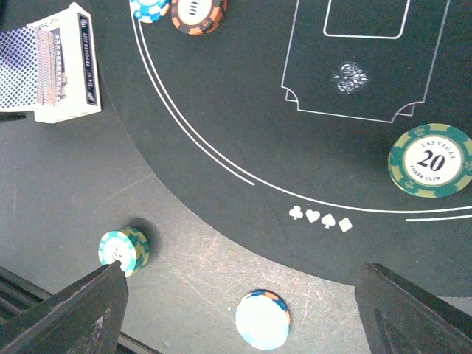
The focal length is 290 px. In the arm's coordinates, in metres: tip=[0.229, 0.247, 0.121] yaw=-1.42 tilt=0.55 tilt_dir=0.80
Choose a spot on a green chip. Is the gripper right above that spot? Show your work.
Green chip: pixel (430, 158)
Spot straight below the gripper: (296, 222)
Error right in the picture ≈ 0.075 m
Error up in the picture ≈ 0.041 m
Picture right, in the arm's axes = (cos(yaw), sin(yaw)) = (cos(-1.42), sin(-1.42)) = (0.150, -0.989)
Picture up, in the arm's axes = (-sin(yaw), cos(yaw)) = (0.989, 0.150)
Move = error right × picture right + error up × picture up = 0.075 × (0.150, -0.989) + 0.041 × (0.989, 0.150) = (0.052, -0.068) m
Target = tip + move = (0.229, 0.247) + (0.052, -0.068) = (0.281, 0.179) m
Distance to move = √(0.052² + (-0.068)²) = 0.086 m
Lined up (within 0.02 m)? 0.086 ≥ 0.02, so no
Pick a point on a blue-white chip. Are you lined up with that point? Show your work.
Blue-white chip: pixel (262, 315)
Spot straight below the gripper: (296, 222)
Error right in the picture ≈ -0.024 m
Error up in the picture ≈ -0.068 m
Picture right, in the arm's axes = (cos(yaw), sin(yaw)) = (cos(-1.42), sin(-1.42)) = (0.150, -0.989)
Picture up, in the arm's axes = (-sin(yaw), cos(yaw)) = (0.989, 0.150)
Move = error right × picture right + error up × picture up = -0.024 × (0.150, -0.989) + (-0.068) × (0.989, 0.150) = (-0.071, 0.014) m
Target = tip + move = (0.229, 0.247) + (-0.071, 0.014) = (0.158, 0.261) m
Distance to move = √((-0.071)² + 0.014²) = 0.072 m
Lined up (within 0.02 m)? 0.072 ≥ 0.02, so no
